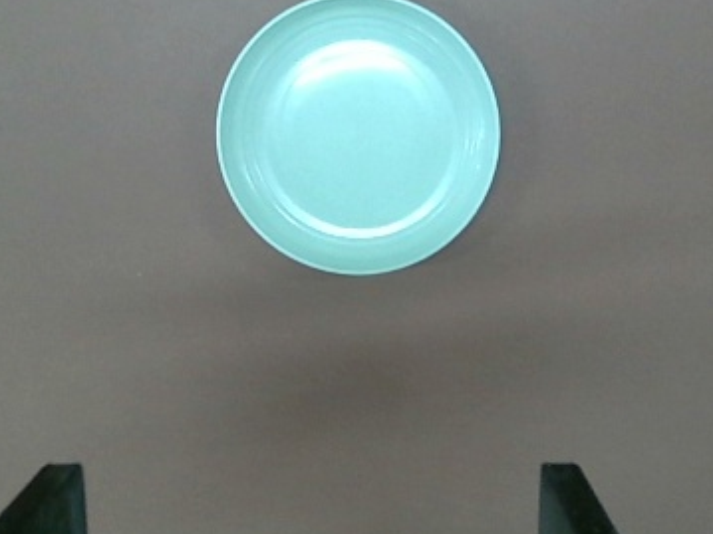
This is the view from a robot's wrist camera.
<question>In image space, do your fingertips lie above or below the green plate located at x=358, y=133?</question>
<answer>below</answer>
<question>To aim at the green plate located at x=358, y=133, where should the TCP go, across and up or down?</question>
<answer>right by 0.2in, up by 2.7in</answer>
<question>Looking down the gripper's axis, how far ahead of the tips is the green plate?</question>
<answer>15.8in</answer>
